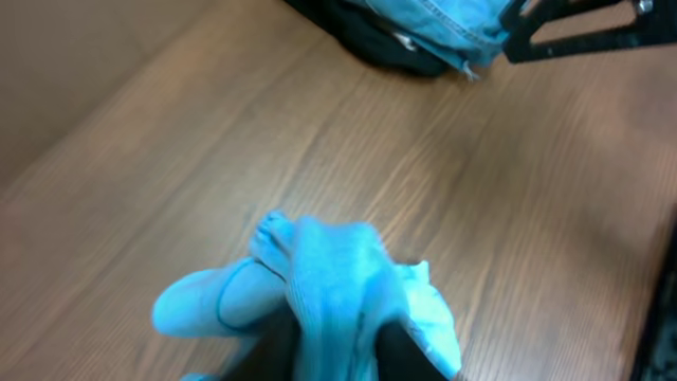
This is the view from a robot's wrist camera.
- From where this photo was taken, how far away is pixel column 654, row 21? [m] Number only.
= 0.162
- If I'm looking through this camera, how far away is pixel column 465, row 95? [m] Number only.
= 0.520
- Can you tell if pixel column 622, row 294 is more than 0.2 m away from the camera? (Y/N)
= Y
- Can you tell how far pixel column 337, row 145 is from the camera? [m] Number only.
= 0.469
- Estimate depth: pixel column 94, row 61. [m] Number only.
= 0.411
